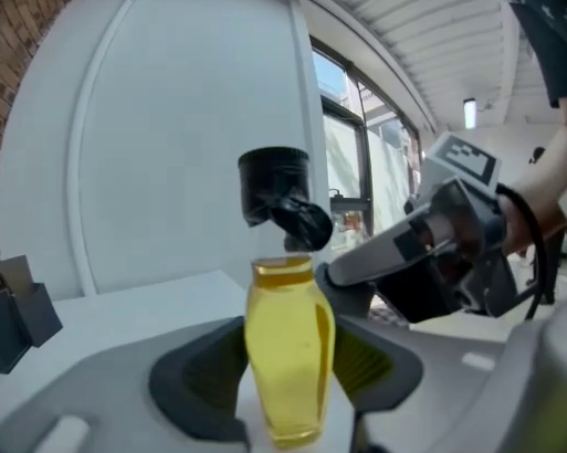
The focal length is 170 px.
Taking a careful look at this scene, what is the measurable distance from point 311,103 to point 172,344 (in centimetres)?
91.1

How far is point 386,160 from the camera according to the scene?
1.806 meters

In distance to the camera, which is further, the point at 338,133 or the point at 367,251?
the point at 338,133

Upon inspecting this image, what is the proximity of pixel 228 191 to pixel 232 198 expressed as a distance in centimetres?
2.7

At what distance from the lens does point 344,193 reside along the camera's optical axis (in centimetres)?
132.7

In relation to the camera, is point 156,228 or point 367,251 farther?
point 156,228

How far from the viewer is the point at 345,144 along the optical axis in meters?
1.337

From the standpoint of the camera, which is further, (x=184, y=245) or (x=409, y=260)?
(x=184, y=245)

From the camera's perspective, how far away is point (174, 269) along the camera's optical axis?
0.447 m

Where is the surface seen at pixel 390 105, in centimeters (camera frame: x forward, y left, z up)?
(186.2, -153.3, 174.7)

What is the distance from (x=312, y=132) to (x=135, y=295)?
87.1cm

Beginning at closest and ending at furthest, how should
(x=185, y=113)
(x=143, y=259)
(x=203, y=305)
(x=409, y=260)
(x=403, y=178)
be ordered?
(x=409, y=260) → (x=203, y=305) → (x=143, y=259) → (x=185, y=113) → (x=403, y=178)

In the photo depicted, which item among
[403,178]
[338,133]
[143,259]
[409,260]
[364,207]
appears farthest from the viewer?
[403,178]

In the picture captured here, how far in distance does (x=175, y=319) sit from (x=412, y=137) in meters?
3.876

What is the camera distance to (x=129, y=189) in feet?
1.220

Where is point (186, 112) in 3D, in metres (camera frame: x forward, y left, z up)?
(0.442, 0.316, 0.383)

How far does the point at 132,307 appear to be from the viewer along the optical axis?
267 mm

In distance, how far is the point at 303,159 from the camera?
9.0cm

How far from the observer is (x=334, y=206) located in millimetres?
1192

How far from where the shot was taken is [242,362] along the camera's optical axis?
8.9 centimetres

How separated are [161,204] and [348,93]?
1860 millimetres

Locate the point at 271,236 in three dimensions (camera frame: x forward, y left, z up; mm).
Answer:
(86, 6, -5)

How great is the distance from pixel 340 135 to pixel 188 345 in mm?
1594
